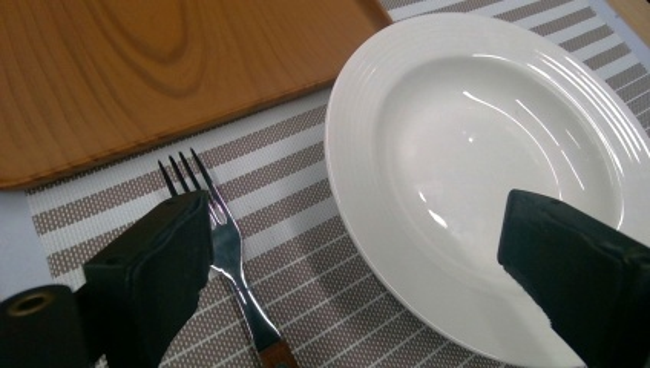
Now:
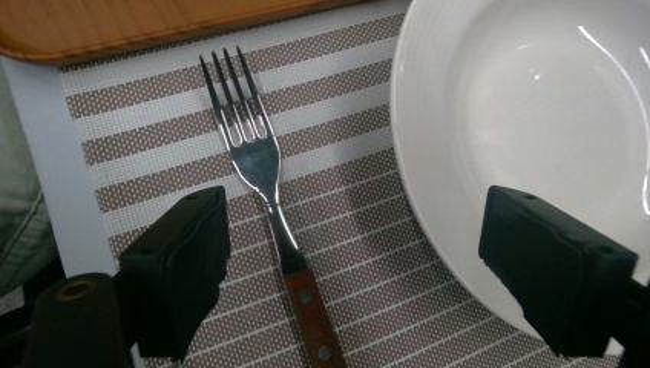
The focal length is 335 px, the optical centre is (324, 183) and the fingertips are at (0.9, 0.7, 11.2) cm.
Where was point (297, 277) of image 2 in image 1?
[271, 351]
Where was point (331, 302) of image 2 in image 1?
out of view
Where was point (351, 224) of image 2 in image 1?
[317, 289]
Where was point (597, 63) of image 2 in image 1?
[491, 117]
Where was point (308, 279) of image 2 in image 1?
[283, 351]
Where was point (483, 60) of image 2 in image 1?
[401, 128]
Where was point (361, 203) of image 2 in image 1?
[322, 267]
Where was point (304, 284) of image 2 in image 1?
[279, 357]
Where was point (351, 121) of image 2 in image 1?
[302, 196]
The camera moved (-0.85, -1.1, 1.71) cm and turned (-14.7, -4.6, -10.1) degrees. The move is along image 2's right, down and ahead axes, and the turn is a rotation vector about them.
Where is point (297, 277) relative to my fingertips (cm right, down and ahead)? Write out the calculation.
In image 1: (271, 351)
Lens distortion: small
Corrected for the turn = (271, 351) rotated by (14.7, 4.6, 10.1) degrees = (283, 245)
Shift in y = 245 - 277 = -32 px
Pixels from centre = 245 - 183 = 62 px
Depth = (focal length × move down - pixels from centre × move ahead) / shift = (335 × (-1.1) - 62 × 1.71) / (-32) = (-368.5 - 106.02) / (-32) = -474.52 / (-32) = 14.8 cm
Right of the camera = (x - centre x) × depth / focal length = (297 - 324) × 14.8 / 335 = -1.2 cm
Down from the camera = (y - centre y) × depth / focal length = (277 - 183) × 14.8 / 335 = 4.2 cm
Offset = (right, down, depth) - fingertips = (-1.2, 4.2, 14.8) - (0.9, 0.7, 11.2) = (-2.1, 3.5, 3.6) cm
Between the fingers? no
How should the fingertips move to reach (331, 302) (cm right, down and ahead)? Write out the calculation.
In image 1: out of view, so can't triangulate
Estimated depth ≈ 16.3 cm
Right of the camera = (x - centre x) × depth / focal length = (331 - 324) × 16.3 / 335 = 0.3 cm
Down from the camera = (y - centre y) × depth / focal length = (302 - 183) × 16.3 / 335 = 5.8 cm
Offset = (right, down, depth) - fingertips = (0.3, 5.8, 16.3) - (0.9, 0.7, 11.2) = (-0.6, 5.1, 5.1) cm
Between the fingers? no
